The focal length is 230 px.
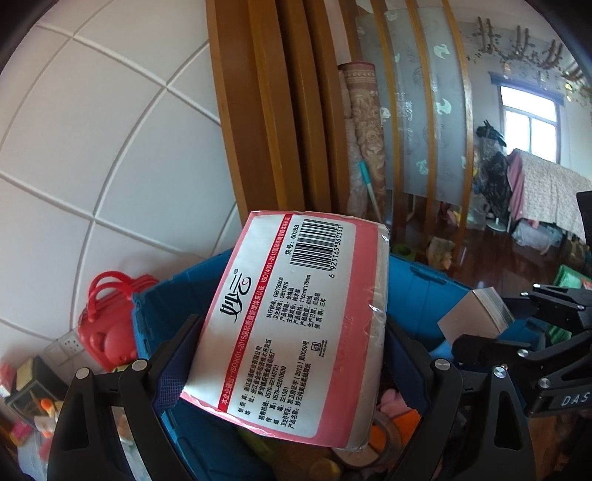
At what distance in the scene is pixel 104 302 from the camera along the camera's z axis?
437 mm

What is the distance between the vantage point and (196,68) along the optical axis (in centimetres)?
48.7

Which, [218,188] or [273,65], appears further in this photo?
[218,188]

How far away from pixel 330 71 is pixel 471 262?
2.32 m

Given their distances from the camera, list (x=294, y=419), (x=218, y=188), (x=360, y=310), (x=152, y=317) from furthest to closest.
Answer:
1. (x=218, y=188)
2. (x=152, y=317)
3. (x=360, y=310)
4. (x=294, y=419)

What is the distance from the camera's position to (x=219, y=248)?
77.1 centimetres

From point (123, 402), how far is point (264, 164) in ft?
2.27

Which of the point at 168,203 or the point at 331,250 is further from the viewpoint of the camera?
the point at 168,203

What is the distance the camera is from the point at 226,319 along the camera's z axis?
97mm

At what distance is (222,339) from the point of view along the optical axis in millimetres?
92

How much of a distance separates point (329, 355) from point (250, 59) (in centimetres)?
75.1

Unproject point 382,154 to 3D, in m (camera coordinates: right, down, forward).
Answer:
(0.436, -0.484, 0.984)

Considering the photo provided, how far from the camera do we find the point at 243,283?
0.11 metres

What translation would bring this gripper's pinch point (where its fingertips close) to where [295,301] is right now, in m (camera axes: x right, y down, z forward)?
(0.001, -0.014, -0.032)

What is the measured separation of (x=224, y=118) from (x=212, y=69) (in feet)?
0.71

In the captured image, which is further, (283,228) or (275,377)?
(283,228)

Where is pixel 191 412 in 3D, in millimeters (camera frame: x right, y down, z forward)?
(-125, 197, 211)

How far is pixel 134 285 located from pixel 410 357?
60.9cm

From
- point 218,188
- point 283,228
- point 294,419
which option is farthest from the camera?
point 218,188

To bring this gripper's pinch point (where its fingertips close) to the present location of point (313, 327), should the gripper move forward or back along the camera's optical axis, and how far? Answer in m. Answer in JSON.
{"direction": "back", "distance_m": 0.039}

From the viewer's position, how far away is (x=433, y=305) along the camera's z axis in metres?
0.30

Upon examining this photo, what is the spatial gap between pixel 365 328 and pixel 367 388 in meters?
0.03

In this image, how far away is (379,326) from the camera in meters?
0.09

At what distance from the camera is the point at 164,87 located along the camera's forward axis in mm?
452

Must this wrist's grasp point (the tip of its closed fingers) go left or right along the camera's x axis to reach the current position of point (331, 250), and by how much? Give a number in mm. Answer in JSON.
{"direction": "right", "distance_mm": 19}

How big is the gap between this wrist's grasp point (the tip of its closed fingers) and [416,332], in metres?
0.32

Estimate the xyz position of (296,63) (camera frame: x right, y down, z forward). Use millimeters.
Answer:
(12, -623, 558)
